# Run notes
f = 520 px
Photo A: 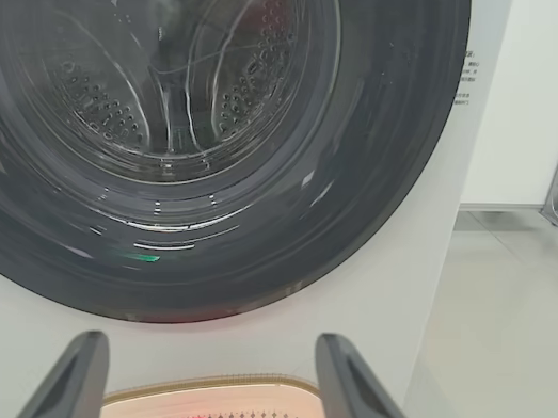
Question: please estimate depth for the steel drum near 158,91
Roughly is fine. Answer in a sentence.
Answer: The estimated depth of the steel drum near 158,91 from the camera is 0.49 metres.

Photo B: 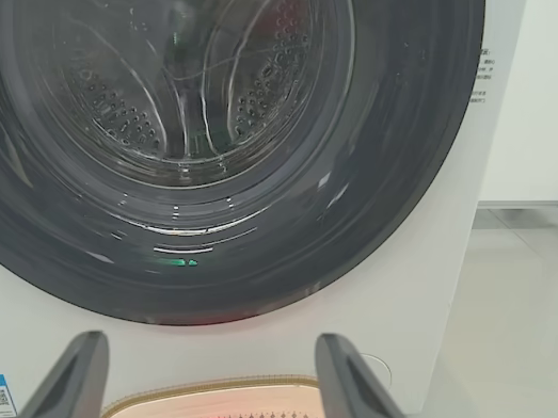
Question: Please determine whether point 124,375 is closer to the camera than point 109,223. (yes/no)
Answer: no

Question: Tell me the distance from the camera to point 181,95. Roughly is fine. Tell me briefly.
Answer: Point 181,95 lies at roughly 0.49 metres from the camera.

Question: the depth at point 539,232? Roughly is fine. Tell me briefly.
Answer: Point 539,232 appears at a camera distance of 1.26 metres.

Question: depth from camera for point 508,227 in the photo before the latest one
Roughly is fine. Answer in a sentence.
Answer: The estimated depth of point 508,227 in the photo before the latest one from the camera is 1.31 metres.

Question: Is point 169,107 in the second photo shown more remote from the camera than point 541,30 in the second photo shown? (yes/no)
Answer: no

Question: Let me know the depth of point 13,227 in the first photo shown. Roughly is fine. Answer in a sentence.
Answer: Relative to the camera, point 13,227 in the first photo shown sits at a depth of 0.43 metres.

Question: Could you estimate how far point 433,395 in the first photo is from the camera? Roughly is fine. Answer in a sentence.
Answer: Point 433,395 in the first photo appears at a camera distance of 0.74 metres.

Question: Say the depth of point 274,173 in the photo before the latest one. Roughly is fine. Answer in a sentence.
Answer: Point 274,173 in the photo before the latest one is at a depth of 0.50 metres.

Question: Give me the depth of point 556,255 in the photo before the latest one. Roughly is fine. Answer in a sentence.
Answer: The camera depth at point 556,255 in the photo before the latest one is 1.19 metres.

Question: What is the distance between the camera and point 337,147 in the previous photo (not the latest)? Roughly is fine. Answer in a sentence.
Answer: The photo places point 337,147 in the previous photo (not the latest) at a depth of 0.46 metres.

